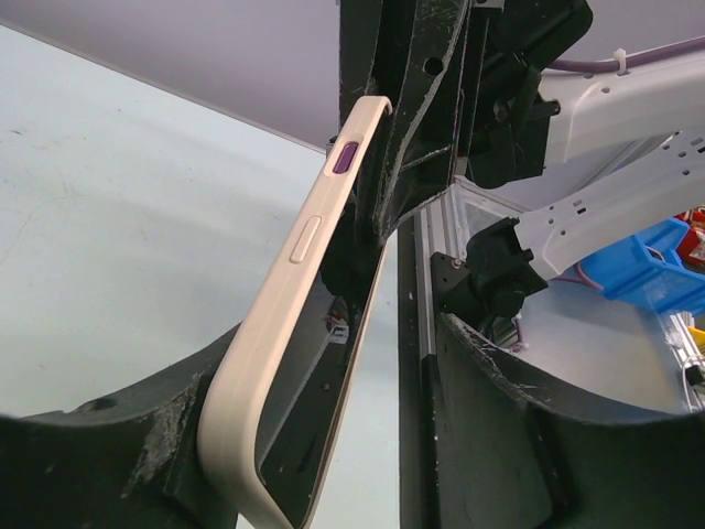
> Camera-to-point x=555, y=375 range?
58.7 centimeters
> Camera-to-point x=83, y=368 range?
35.1 centimeters
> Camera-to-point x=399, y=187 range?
18.2 centimeters
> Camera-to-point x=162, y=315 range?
40.6 centimeters
